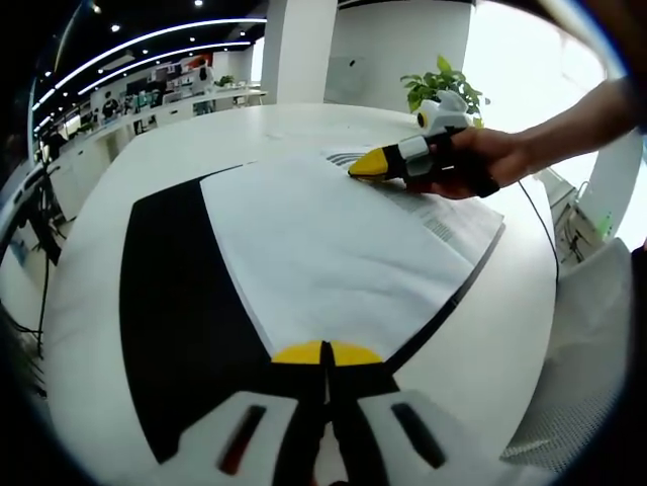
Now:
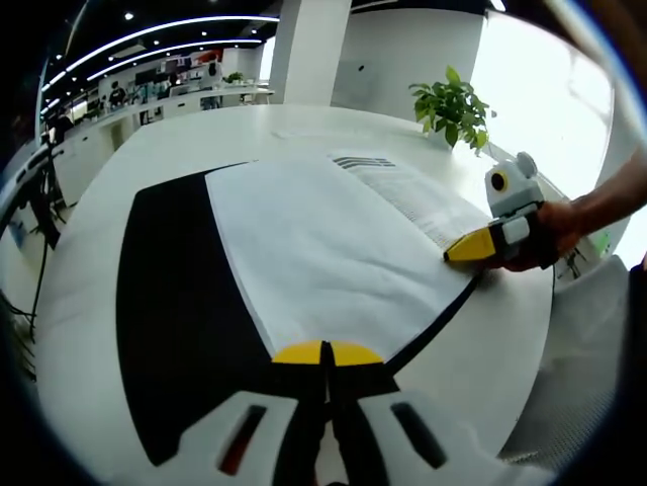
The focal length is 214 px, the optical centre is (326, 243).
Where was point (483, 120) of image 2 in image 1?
[477, 108]
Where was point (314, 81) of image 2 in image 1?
[306, 79]
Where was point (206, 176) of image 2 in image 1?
[201, 182]
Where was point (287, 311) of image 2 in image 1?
[286, 312]
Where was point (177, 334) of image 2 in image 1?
[179, 341]
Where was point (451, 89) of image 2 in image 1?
[443, 79]
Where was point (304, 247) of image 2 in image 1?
[301, 247]
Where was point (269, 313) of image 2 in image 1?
[268, 315]
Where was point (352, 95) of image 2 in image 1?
[344, 91]
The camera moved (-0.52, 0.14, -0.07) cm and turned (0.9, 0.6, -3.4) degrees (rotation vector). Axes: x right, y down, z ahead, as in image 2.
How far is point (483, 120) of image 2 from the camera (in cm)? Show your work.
Same point in image 1: (477, 108)
Lens distortion: too large to triangulate
Depth ≈ 61.0 cm
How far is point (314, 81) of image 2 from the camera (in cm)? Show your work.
Same point in image 1: (306, 79)
Lens distortion: too large to triangulate
Depth ≈ 223.2 cm
